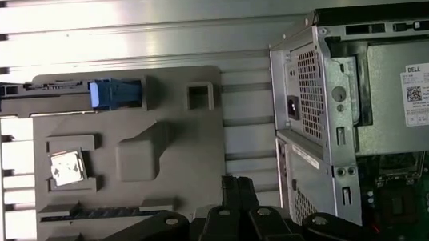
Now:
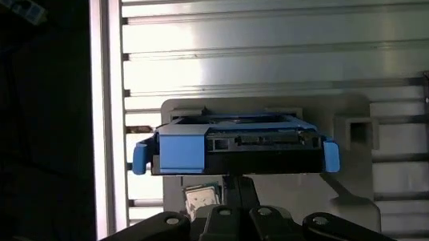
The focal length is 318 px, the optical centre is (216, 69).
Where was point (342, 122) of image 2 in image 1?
[183, 86]
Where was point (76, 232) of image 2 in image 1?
hidden
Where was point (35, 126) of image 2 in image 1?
out of view
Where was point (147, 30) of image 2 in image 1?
[21, 13]
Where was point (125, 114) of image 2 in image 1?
hidden
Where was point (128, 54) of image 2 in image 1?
[5, 35]
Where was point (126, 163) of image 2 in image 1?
[2, 136]
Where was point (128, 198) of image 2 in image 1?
[3, 169]
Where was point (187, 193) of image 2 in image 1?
[53, 159]
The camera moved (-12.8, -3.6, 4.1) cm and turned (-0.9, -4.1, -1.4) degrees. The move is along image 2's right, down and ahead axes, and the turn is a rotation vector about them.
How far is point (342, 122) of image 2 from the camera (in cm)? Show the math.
Same point in image 1: (183, 86)
Lens distortion: small
Without the rotation = (183, 86) rotated by (0.9, 4.1, 1.4) degrees = (206, 80)
Shift in x = 206 - 342 = -136 px
Pixels from centre = 206 - 216 = -10 px
Depth = (focal length × move right - pixels from centre × move ahead) / shift = (318 × (-12.8) - (-10) × 4.1) / (-136) = (-4070.4 - (-41)) / (-136) = -4029.4 / (-136) = 29.6 cm
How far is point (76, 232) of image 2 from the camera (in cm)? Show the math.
Same point in image 1: hidden, so can't triangulate
Depth ≈ 113.6 cm
